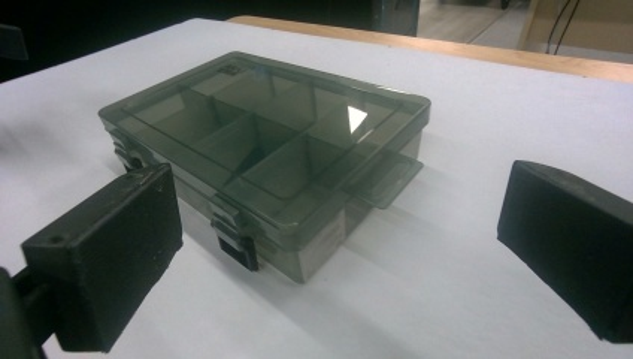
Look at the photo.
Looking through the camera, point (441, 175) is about 9 inches away.
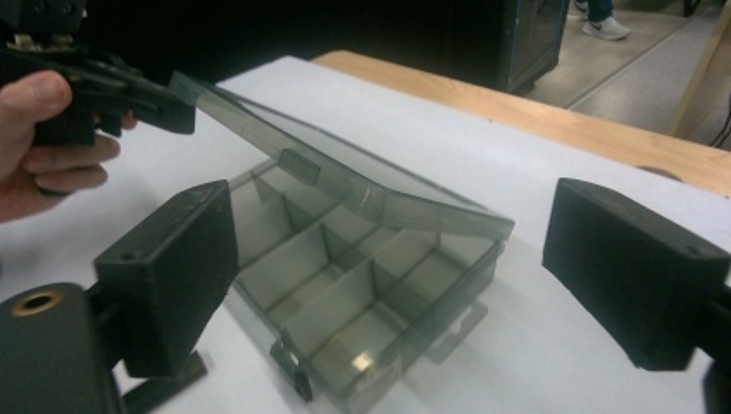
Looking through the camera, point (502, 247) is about 9 inches away.
